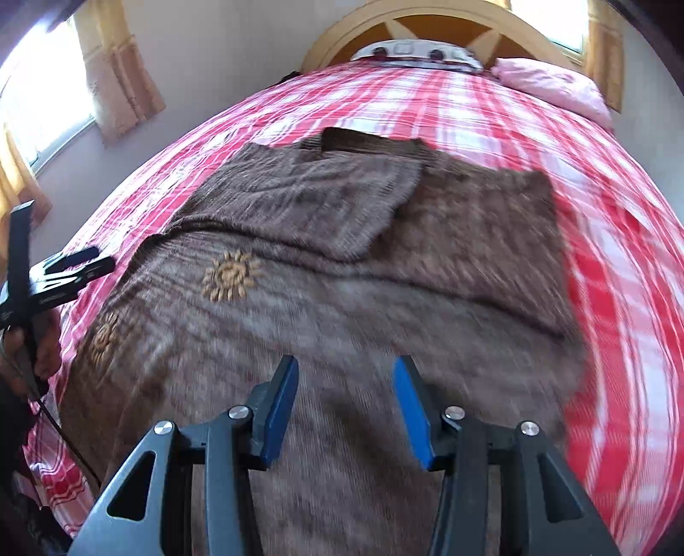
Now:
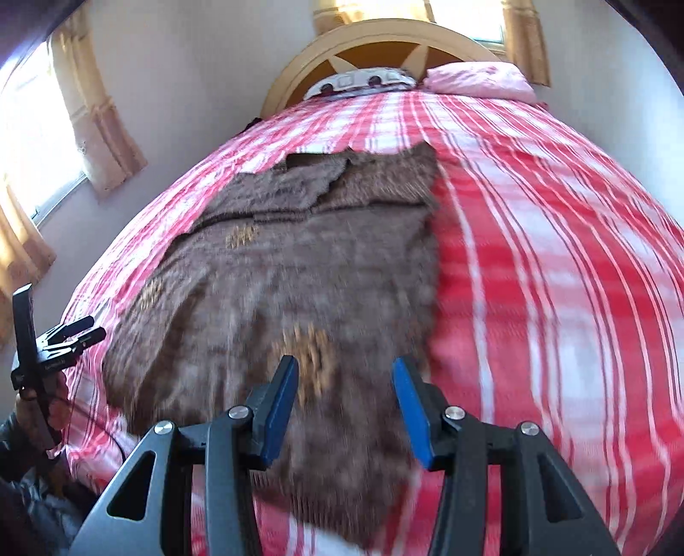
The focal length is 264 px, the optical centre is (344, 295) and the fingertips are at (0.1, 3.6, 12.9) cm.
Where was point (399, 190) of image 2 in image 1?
[518, 273]
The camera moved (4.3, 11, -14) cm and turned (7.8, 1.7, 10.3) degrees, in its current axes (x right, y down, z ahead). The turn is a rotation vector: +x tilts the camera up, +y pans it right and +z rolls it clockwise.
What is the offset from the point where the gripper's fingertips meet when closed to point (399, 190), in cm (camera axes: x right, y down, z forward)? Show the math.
Match in image 1: (518, 273)
Lens distortion: too large to triangulate
Depth ≈ 29.3 cm
Right of the camera ≈ 6.5 cm
Down from the camera ≈ -12.5 cm
From the fingertips = (right, down, depth) − fingertips = (6.5, -12.5, 29.3) − (0.1, 3.6, 12.9) = (6.4, -16.1, 16.4) cm
Would the fingertips close on that exact spot? no
